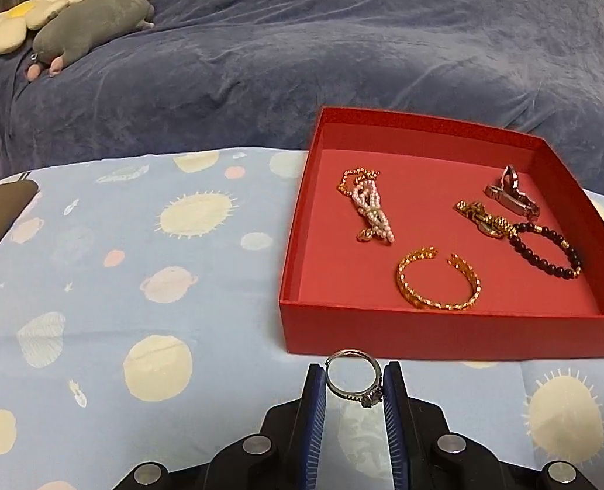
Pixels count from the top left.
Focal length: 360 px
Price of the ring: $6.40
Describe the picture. A black gripper holds a ring in front of an open red box of jewelry on a light blue patterned cloth, with a dark blue-grey plush fabric and a grey stuffed toy behind.
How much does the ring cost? The ring costs $6.40.
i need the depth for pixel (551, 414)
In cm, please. around 16.1 cm
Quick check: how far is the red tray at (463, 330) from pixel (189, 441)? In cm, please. around 15.6 cm
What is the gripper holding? The gripper is holding a silver-colored ring with a small stone setting.
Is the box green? No, the box is red.
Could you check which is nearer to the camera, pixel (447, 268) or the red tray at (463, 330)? the red tray at (463, 330)
